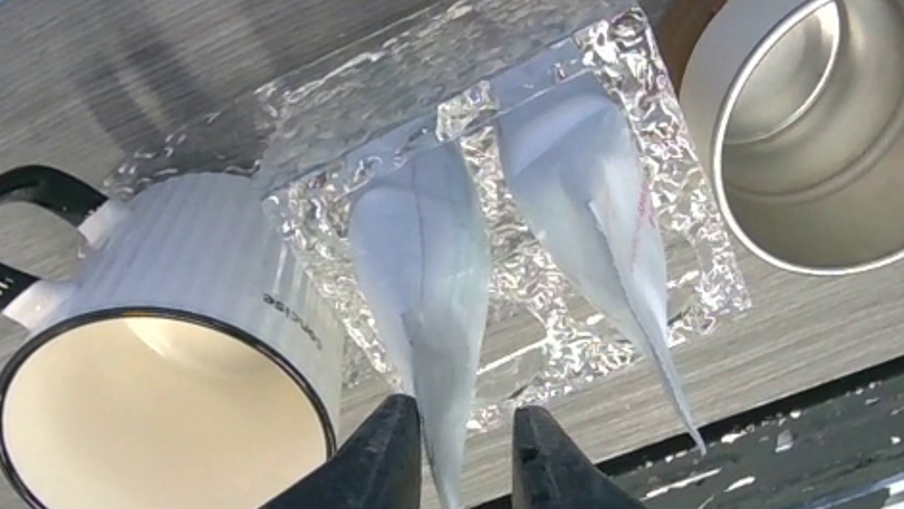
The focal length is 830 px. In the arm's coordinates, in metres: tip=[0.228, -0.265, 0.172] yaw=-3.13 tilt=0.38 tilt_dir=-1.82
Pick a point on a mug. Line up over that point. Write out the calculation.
Mug: pixel (845, 66)
Going straight down, the gripper lands at: (460, 408)
Offset right in the picture ≈ 0.136 m
Offset up in the picture ≈ 0.029 m
Picture right, in the arm's axes = (cos(yaw), sin(yaw)) = (cos(-3.13), sin(-3.13)) = (-1.000, -0.012)
Picture up, in the arm's axes = (-sin(yaw), cos(yaw)) = (0.012, -1.000)
Move = offset right × picture right + offset up × picture up = 0.136 × (-1.000, -0.012) + 0.029 × (0.012, -1.000) = (-0.136, -0.031) m
Goal = tip + move = (0.228, -0.265) + (-0.136, -0.031) = (0.092, -0.296) m
Length of the move = √((-0.136)² + (-0.031)²) = 0.139 m
Lined up before moving (within 0.02 m)? 0.139 ≥ 0.02, so no
